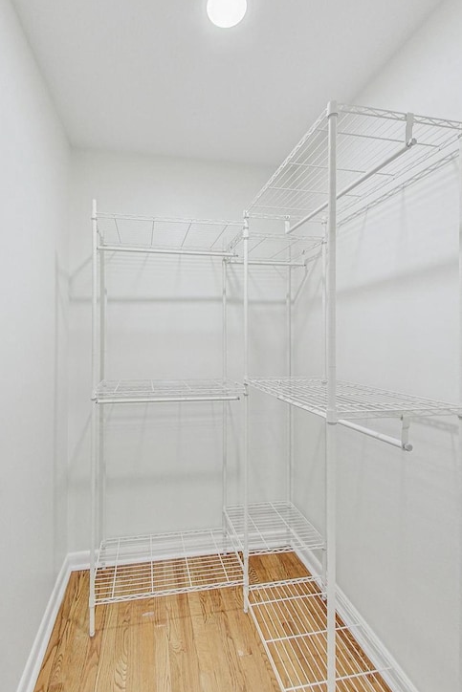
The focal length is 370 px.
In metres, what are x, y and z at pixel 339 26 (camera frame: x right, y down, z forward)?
(0.35, -1.05, 1.36)

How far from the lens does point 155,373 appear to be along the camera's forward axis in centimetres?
210

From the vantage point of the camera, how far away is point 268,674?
132 cm

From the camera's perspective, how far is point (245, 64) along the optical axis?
1.51 m

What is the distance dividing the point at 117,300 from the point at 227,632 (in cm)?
172

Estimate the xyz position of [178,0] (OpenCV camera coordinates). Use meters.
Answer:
(-0.17, -1.06, 1.25)

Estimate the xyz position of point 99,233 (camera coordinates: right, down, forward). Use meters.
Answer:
(-0.70, -0.59, 2.02)

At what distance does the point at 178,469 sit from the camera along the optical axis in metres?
2.08

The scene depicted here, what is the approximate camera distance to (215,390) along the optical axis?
2.06m

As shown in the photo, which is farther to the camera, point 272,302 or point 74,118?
point 272,302

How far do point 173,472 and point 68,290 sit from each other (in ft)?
3.82

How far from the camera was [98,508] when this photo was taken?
77.0 inches

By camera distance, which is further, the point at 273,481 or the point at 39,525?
the point at 273,481

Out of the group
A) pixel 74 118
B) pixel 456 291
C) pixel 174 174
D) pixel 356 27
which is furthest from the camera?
pixel 174 174

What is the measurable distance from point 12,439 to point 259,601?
1.40 meters

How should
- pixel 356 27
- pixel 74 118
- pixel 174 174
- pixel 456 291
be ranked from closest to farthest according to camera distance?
pixel 456 291
pixel 356 27
pixel 74 118
pixel 174 174

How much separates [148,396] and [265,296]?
0.94 metres

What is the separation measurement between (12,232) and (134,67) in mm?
829

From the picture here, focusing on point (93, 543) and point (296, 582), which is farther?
point (296, 582)

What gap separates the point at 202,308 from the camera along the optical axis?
2188mm

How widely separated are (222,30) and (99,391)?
58.1 inches

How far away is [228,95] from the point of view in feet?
5.52

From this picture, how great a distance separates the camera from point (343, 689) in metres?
1.26
